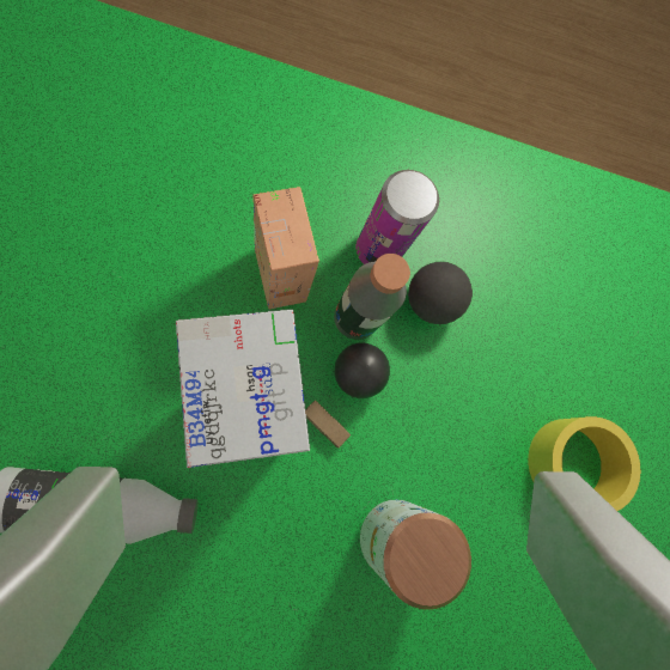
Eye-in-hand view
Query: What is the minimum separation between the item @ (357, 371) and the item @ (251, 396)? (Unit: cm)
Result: 5.4 centimeters
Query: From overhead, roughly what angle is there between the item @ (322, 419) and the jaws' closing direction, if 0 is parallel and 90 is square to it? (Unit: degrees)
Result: 43°
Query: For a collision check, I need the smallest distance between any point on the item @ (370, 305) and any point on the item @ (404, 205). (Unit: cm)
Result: 3.1 centimeters
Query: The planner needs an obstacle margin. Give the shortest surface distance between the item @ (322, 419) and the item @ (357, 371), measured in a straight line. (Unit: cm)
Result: 2.6 centimeters
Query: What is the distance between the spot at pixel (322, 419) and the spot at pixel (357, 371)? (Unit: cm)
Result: 6.5 centimeters
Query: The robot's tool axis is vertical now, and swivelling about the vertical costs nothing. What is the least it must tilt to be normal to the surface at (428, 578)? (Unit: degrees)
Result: 0°
